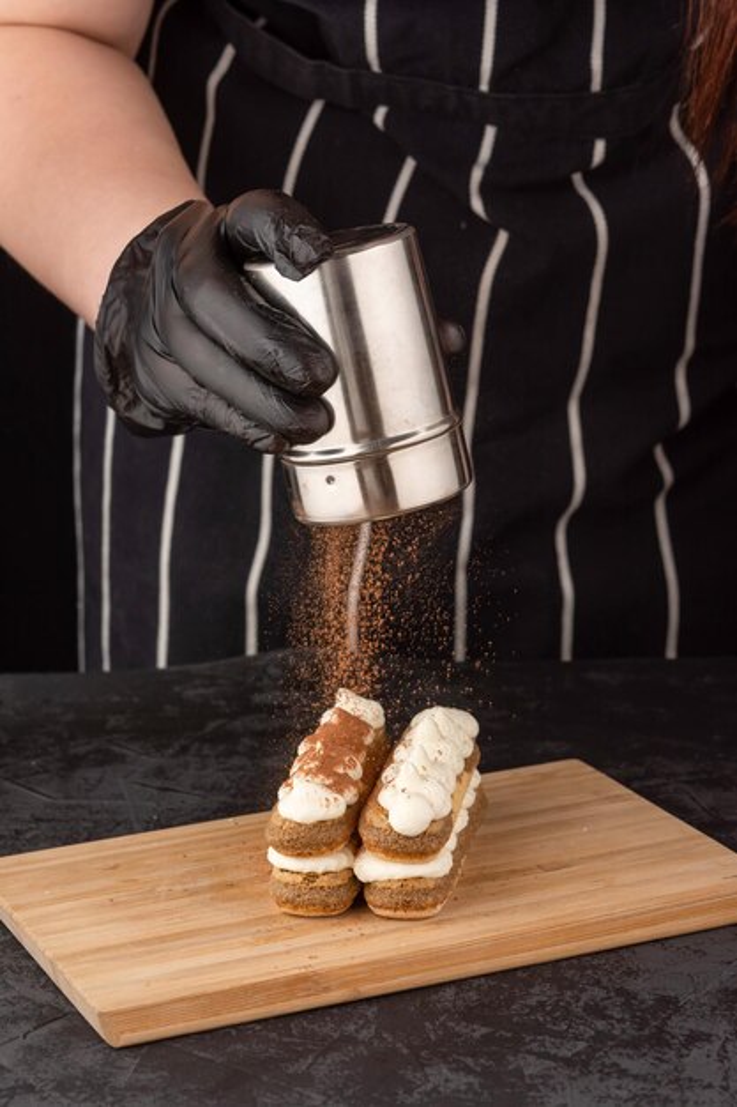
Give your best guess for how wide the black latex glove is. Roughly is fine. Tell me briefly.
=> The black latex glove: about 9 centimetres.
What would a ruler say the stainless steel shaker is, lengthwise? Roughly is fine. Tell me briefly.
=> Around 12 centimetres, longest side.
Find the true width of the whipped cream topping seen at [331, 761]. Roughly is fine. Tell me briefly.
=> Roughly 3 centimetres.
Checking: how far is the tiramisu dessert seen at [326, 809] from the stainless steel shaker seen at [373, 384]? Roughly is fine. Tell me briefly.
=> Straight line: 17 centimetres.
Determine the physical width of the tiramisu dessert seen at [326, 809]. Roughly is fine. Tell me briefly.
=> 3 centimetres or so.
